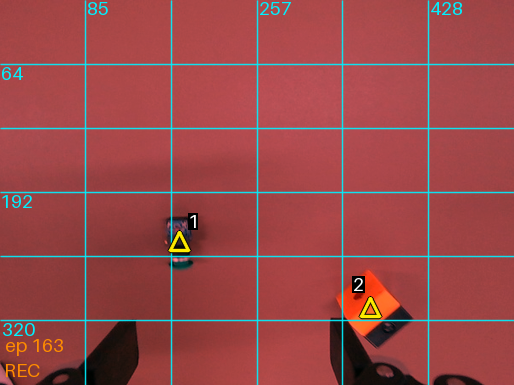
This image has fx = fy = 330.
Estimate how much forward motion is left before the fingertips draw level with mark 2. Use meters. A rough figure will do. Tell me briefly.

Approx. 0.29 m.

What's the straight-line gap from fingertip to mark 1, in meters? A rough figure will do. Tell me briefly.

0.35 m from the fingertips.

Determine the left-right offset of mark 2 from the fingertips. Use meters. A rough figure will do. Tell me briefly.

Should be 0.18 m right.

